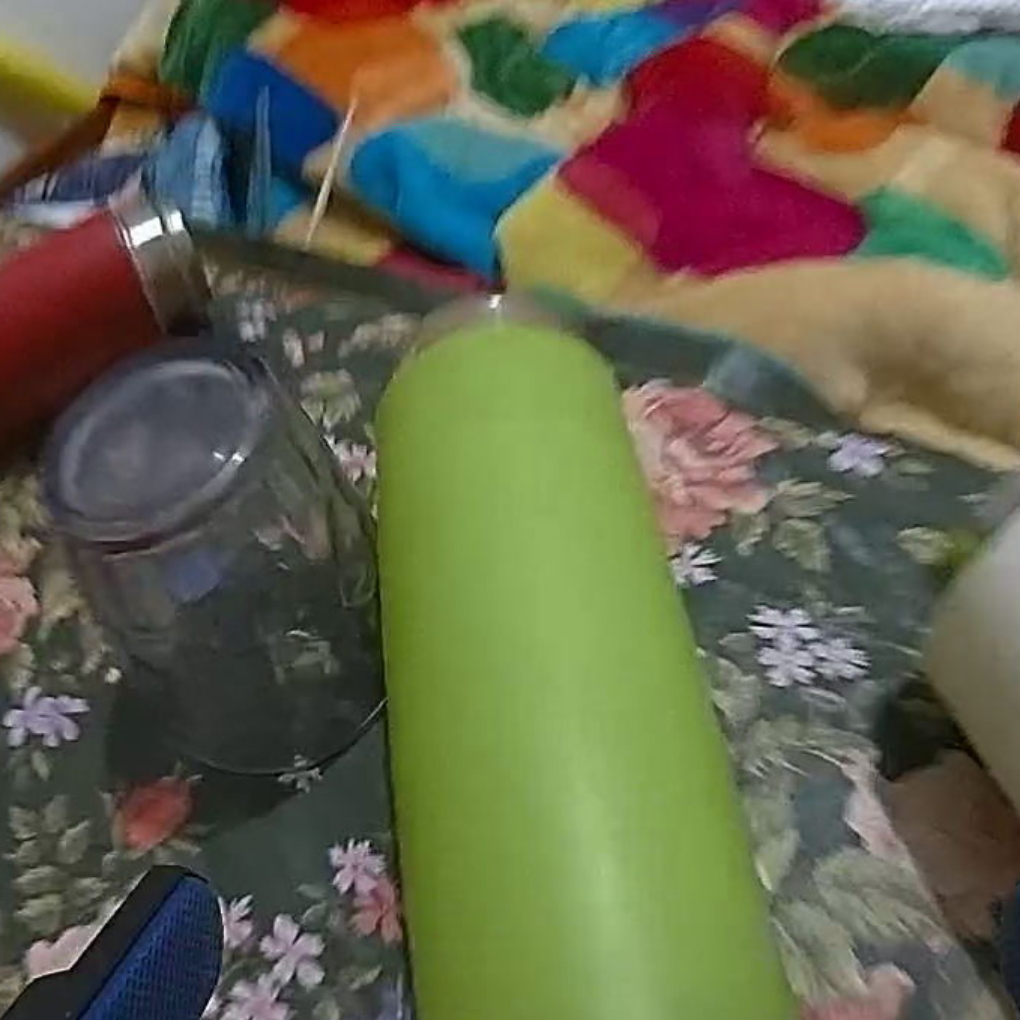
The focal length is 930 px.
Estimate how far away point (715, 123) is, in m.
0.493
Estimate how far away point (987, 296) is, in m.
0.426
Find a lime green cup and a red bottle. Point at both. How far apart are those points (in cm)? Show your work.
Lime green cup: pixel (585, 905), depth ≈ 13.8 cm
Red bottle: pixel (9, 349), depth ≈ 25.4 cm
Offset across the image ≈ 23.5 cm
Depth offset = 25.4 - 13.8 = 11.6 cm
Distance = √(offset across the image² + depth offset²) = √(23.5² + 11.6²) = 26.2 cm
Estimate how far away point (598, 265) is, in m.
0.444
